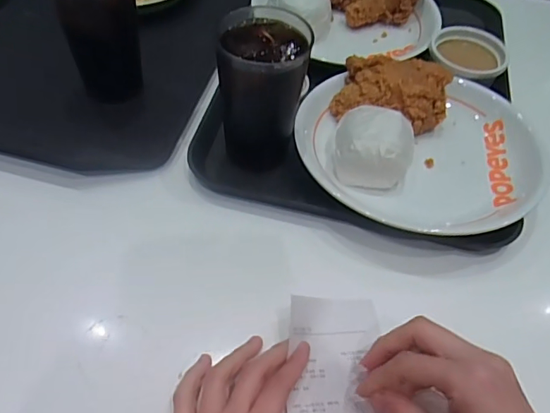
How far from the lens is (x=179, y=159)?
17.84 inches

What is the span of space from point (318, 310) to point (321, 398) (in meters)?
0.060

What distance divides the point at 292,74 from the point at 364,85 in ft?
0.380

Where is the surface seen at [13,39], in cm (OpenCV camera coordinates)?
(-29.3, -18.7, 52.7)

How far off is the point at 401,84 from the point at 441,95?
40 mm

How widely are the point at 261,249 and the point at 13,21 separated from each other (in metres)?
0.408

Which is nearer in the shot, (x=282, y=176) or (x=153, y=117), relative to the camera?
(x=282, y=176)

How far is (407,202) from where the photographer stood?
1.409ft

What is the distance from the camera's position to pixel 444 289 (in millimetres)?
398

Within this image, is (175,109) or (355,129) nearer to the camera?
(355,129)

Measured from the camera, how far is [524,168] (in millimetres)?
434

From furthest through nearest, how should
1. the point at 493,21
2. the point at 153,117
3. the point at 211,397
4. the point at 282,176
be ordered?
1. the point at 493,21
2. the point at 153,117
3. the point at 282,176
4. the point at 211,397

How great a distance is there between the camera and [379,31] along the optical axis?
57.7cm

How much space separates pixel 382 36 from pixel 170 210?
0.336 meters

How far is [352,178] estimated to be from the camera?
1.389ft

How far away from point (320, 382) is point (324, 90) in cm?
28.4

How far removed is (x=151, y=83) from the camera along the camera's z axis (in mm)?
518

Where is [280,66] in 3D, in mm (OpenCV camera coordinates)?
(4, -107, 365)

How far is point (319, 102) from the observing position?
1.584 feet

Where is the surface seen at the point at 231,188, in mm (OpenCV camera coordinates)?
(-40, -16, 437)

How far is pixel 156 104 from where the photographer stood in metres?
0.496

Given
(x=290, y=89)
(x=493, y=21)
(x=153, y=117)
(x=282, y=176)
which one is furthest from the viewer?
(x=493, y=21)

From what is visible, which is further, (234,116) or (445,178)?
(445,178)
